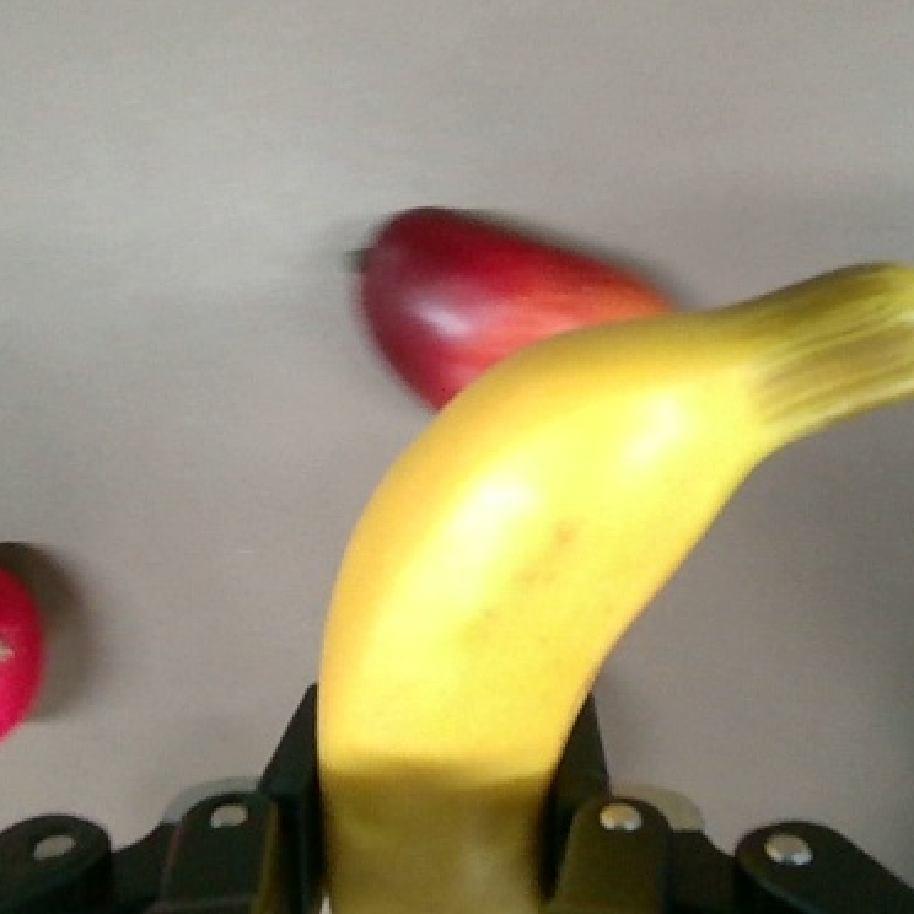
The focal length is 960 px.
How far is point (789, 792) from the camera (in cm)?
36.4
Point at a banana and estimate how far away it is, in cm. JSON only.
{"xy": [551, 499], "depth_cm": 11.2}
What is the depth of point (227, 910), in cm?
9.2
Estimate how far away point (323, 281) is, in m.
0.338
